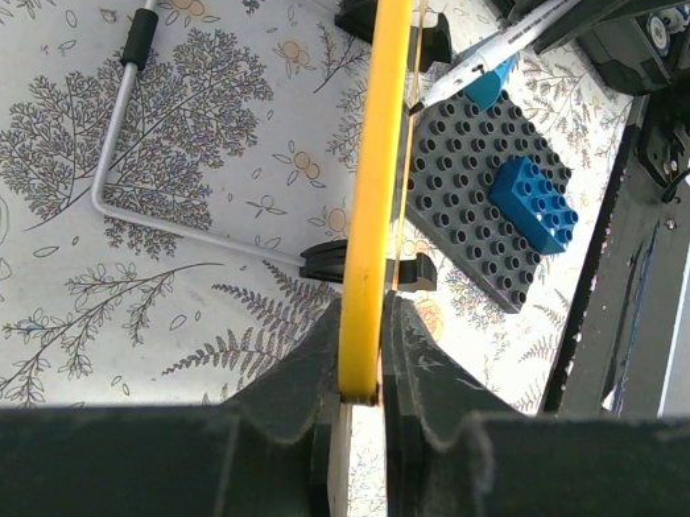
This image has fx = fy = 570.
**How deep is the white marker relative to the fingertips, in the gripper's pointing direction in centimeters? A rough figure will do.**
About 12 cm

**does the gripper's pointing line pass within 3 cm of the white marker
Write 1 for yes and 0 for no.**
0

